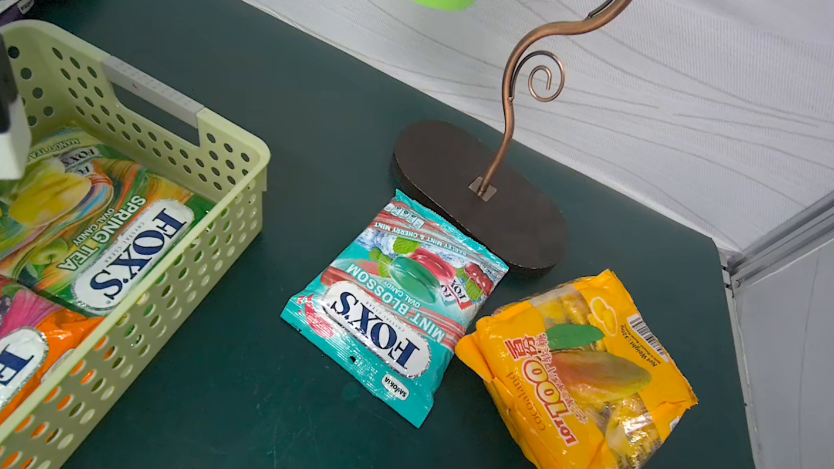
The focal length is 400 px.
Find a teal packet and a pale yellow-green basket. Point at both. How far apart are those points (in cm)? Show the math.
Teal packet: pixel (386, 311), depth ≈ 33.5 cm
Pale yellow-green basket: pixel (65, 71), depth ≈ 30.8 cm
Difference in the image plane ≈ 30.6 cm
Depth difference = 33.5 − 30.8 = 2.7 cm
Straight-line distance = √(difference in the image plane² + depth difference²) = √(30.6² + 2.7²) = 30.7 cm
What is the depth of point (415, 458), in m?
0.305
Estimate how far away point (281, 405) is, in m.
0.296
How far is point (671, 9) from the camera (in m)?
0.401
